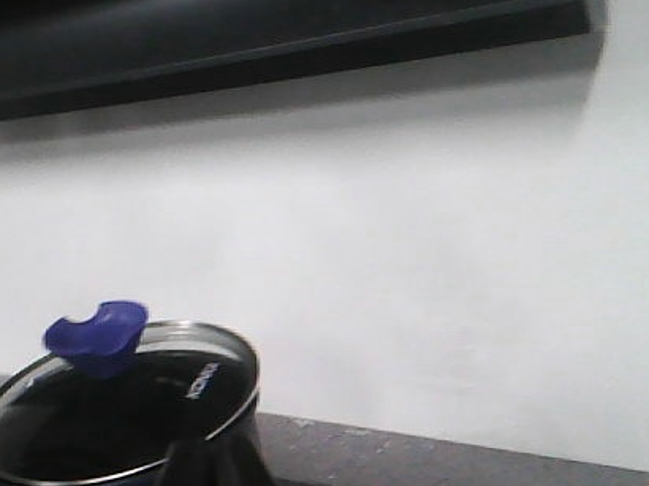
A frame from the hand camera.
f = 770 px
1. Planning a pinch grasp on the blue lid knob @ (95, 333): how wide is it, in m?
0.05
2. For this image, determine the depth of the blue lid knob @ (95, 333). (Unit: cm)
43
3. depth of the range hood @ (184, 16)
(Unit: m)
0.59
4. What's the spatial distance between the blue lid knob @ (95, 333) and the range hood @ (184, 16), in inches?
11
